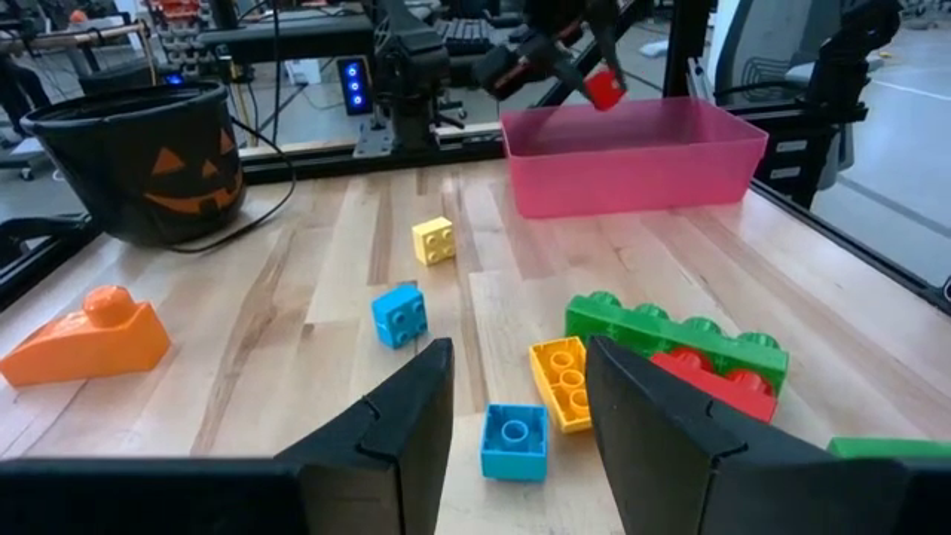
Scanning the photo from top to bottom, which of the small yellow brick located at column 434, row 240 or the long green brick located at column 642, row 327 would you reach first?
the small yellow brick

From the camera's viewpoint, would 'go left of the small yellow brick located at column 434, row 240' be a good hint for finding the long green brick located at column 642, row 327?
no

Would moving the long green brick located at column 642, row 327 a bit to the left, as the camera sees it, bring it sideways closer to the small yellow brick located at column 434, row 240?
yes

